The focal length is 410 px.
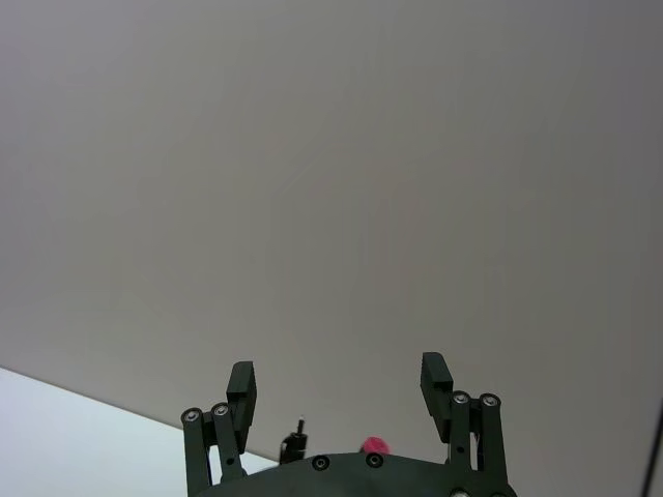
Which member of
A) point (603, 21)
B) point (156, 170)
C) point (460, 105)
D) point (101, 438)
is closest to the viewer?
point (603, 21)

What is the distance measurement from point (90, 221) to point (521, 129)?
39.9 centimetres

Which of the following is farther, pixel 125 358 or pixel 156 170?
pixel 125 358

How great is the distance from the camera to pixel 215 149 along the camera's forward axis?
0.324 meters

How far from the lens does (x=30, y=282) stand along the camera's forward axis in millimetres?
490

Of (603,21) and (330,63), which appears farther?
(330,63)

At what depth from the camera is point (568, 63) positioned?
0.209 meters

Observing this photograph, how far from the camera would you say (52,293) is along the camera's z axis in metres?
0.478

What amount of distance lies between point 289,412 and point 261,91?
28.1 centimetres

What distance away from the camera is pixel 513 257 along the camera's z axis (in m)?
0.252

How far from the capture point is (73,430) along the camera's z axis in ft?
1.447

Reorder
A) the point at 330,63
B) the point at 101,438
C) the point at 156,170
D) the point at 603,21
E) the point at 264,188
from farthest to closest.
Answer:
the point at 101,438, the point at 156,170, the point at 264,188, the point at 330,63, the point at 603,21

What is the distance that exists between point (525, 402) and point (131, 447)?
0.381 meters

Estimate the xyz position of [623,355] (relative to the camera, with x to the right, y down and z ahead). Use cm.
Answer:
(17.6, 6.4, 24.2)

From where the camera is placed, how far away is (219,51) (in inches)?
11.61

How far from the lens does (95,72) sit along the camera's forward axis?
0.351m

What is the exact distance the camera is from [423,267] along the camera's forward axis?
28.0cm

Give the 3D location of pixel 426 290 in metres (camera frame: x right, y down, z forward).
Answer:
(0.068, 0.029, 0.284)

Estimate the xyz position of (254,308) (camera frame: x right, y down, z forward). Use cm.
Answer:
(-6.6, 5.2, 35.9)

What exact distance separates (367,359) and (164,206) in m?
0.223

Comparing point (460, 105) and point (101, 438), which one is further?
point (101, 438)

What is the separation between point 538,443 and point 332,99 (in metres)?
0.277

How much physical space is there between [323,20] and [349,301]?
19.5 centimetres
